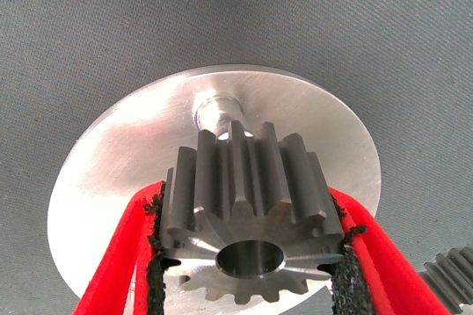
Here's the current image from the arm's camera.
the grey-steel planetary gear at (251, 227) physical width (millimeters): 39
the disc camera range (millimeters): 115
